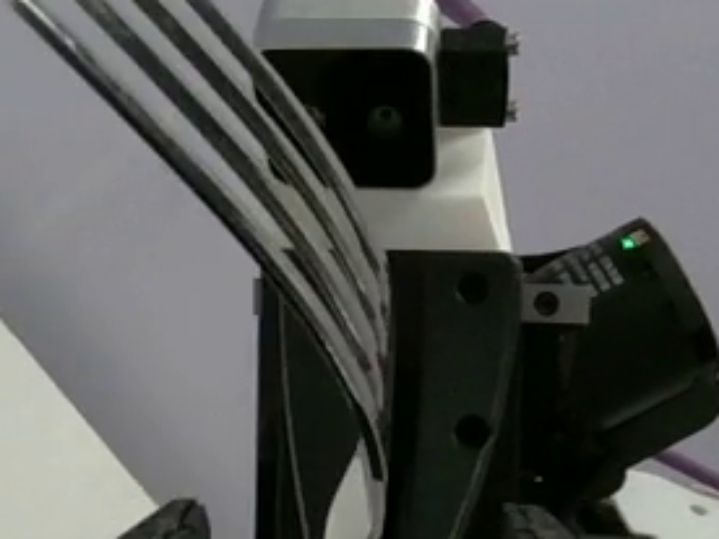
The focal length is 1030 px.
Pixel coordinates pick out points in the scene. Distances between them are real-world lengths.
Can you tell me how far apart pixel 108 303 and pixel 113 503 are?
0.565ft

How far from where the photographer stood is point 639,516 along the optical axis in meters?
0.365

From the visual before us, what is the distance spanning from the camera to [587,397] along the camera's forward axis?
310 millimetres

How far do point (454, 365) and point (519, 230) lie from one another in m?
0.543

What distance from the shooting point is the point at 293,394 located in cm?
21.7

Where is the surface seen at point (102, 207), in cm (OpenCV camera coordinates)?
(-19.8, -4.6, 81.0)

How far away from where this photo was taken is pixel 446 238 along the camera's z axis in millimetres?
242

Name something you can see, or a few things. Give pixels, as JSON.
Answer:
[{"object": "tines", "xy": [201, 110]}]

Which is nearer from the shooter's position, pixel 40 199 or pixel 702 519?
pixel 702 519

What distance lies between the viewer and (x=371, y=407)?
0.687 feet

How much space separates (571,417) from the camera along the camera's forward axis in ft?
1.025

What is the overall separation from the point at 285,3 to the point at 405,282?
69 mm

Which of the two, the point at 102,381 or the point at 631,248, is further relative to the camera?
the point at 102,381

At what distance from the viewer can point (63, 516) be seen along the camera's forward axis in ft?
2.148

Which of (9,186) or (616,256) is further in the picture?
(9,186)

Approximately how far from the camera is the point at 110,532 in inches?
27.06

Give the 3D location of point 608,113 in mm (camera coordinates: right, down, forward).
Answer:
(175, -108, 732)

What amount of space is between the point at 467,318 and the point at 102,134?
2.074ft
